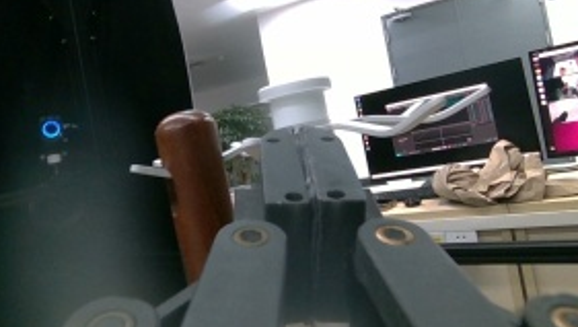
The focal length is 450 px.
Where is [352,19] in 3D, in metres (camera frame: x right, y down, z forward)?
(0.614, -1.404, 4.323)

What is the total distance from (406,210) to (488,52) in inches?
116.08

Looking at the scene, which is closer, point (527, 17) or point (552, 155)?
point (552, 155)

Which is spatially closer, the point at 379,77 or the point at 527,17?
the point at 527,17

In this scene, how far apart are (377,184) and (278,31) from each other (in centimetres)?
322.2

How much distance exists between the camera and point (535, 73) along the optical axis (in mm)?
1444

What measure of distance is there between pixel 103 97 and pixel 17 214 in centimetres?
46.0

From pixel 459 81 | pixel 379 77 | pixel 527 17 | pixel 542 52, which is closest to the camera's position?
pixel 542 52

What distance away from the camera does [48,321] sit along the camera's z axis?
1368 mm

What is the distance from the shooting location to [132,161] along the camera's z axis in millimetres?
1457

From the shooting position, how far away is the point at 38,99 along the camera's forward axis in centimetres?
140.1

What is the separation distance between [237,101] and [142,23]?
3510 mm

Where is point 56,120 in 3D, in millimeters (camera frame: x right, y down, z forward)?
(-777, -144, 1431)

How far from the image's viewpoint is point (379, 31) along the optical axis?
423.6cm

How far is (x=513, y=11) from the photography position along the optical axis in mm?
3723

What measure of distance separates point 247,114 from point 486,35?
7.534 ft

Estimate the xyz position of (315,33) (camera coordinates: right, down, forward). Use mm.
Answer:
(264, -1314, 4480)

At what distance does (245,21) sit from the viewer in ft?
15.602

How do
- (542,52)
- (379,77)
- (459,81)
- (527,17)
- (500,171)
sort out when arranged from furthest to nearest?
(379,77), (527,17), (459,81), (542,52), (500,171)

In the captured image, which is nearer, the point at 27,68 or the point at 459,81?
the point at 27,68

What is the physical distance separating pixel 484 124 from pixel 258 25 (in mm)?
3559

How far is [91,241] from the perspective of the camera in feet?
4.994

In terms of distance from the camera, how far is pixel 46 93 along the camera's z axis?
1.426 metres
